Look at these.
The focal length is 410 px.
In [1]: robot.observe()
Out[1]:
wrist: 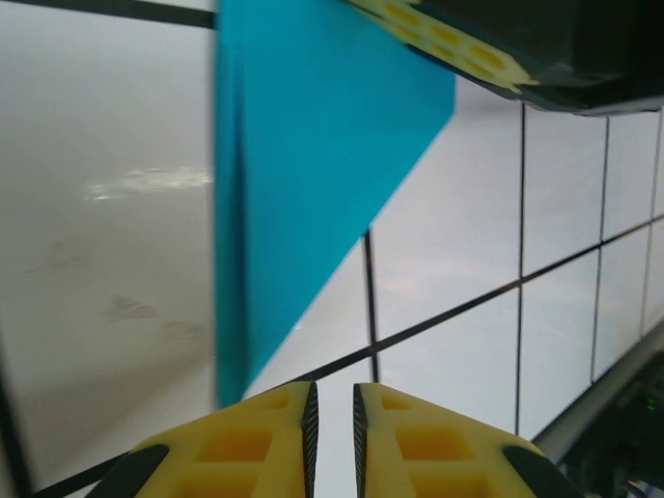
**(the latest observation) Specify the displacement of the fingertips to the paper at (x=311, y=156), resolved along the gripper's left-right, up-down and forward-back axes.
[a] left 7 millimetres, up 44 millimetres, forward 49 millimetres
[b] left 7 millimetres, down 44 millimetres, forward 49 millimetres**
[a] left 7 millimetres, up 44 millimetres, forward 49 millimetres

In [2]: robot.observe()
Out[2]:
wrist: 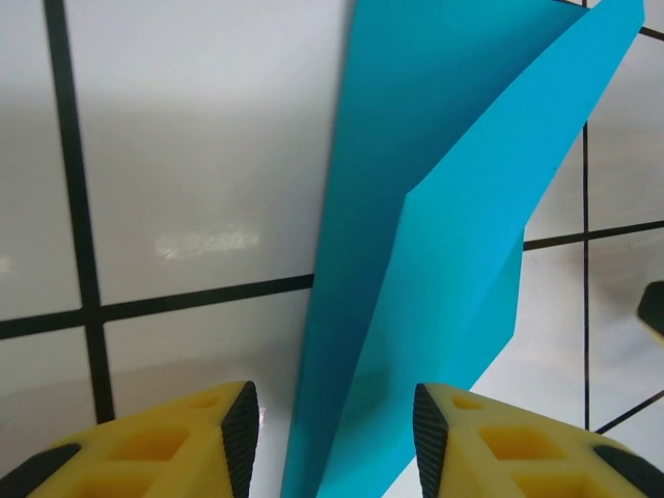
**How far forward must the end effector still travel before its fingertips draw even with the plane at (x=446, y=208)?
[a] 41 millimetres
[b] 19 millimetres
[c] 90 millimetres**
[b] 19 millimetres

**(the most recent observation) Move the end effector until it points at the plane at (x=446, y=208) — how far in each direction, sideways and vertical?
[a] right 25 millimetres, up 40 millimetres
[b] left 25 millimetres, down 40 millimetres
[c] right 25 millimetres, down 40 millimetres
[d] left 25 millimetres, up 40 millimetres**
[a] right 25 millimetres, up 40 millimetres

